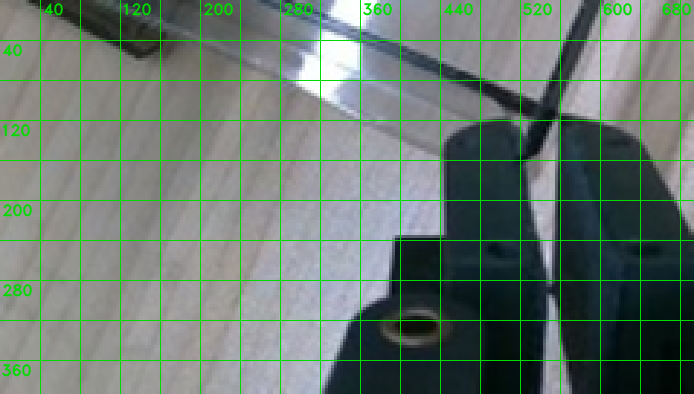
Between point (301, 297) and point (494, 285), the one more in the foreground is point (494, 285).
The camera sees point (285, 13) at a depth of 0.166m.
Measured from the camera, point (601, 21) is 0.146m away.
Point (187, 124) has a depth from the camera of 0.171m.
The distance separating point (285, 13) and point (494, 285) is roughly 0.103m.
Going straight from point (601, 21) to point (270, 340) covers 0.082m.
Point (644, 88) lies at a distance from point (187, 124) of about 0.087m.
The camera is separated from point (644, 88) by 0.142m.
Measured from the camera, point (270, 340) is 0.159m away.
